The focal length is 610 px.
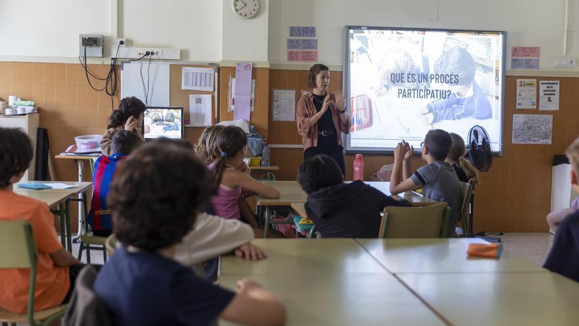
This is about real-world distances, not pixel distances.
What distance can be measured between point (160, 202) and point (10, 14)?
556 cm

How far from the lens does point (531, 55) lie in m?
6.52

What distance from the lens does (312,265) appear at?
1.83m

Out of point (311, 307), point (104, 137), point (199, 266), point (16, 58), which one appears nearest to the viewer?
point (311, 307)

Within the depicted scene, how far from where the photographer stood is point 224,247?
188 centimetres

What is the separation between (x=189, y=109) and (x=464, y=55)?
293 cm

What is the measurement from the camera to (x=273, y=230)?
380 cm

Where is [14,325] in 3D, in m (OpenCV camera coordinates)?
(-1.22, 0.72, 2.71)

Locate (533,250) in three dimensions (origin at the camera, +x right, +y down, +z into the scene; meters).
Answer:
(2.29, 0.82, 5.69)

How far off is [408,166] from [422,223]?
65.9 inches

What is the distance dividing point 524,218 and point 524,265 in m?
5.11

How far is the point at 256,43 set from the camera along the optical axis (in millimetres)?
6035

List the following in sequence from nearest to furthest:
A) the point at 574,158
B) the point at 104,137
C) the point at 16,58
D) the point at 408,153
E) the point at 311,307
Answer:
the point at 311,307 → the point at 574,158 → the point at 408,153 → the point at 104,137 → the point at 16,58

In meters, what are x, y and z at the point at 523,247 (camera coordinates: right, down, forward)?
(2.24, 0.81, 5.81)

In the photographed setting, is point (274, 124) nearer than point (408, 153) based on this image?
No

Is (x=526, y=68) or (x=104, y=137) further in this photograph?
(x=526, y=68)

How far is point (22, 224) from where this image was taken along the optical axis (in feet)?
6.91

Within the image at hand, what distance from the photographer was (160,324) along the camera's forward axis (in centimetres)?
120

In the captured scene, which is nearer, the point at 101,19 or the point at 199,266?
the point at 199,266

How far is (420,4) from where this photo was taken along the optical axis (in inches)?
251

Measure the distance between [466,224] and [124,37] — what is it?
3.79 meters

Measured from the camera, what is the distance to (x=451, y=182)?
149 inches

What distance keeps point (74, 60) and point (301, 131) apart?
2383 millimetres
